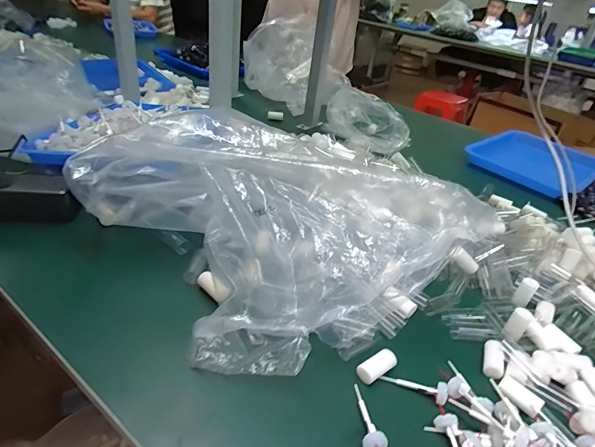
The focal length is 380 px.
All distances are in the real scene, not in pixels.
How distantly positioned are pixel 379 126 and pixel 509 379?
2.442ft

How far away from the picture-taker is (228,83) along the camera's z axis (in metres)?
0.732

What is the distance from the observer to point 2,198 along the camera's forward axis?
0.511 m

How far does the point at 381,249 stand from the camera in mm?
414

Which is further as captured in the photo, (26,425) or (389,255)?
(26,425)

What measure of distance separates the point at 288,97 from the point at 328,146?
499mm

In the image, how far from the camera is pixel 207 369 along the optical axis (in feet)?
1.270

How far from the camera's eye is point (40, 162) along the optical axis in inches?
24.02

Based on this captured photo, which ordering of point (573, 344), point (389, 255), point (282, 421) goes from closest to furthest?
point (282, 421) < point (389, 255) < point (573, 344)

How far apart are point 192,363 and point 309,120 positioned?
0.786 m

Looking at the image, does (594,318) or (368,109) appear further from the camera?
(368,109)

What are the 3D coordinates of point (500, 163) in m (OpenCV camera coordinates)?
(0.501, -0.148, 0.941)

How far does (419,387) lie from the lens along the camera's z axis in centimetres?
39.0

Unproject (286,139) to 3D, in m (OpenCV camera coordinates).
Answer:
(-0.017, -0.126, 0.571)

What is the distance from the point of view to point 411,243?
424 mm

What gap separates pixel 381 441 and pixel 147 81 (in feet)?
3.486

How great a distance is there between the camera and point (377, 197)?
614mm

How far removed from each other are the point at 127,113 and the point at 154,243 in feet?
0.826

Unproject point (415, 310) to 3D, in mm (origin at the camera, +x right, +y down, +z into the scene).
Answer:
(150, 110, 484)

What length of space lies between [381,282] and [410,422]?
13.4 centimetres

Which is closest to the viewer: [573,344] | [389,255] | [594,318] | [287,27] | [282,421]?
[282,421]

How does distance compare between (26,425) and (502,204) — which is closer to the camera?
(502,204)

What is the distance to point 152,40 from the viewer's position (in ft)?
6.387
